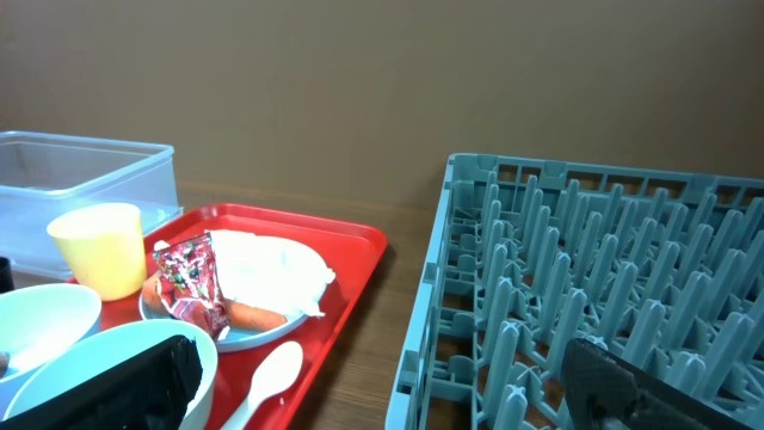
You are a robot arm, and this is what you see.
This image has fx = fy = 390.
> If a hook dragged the cup at 97,232 horizontally until it lined up with the picture's centre, would it move left or right?
right
> Could the gripper sweep through the whole left half of the photo and hit the part of the plate at 242,339?
yes
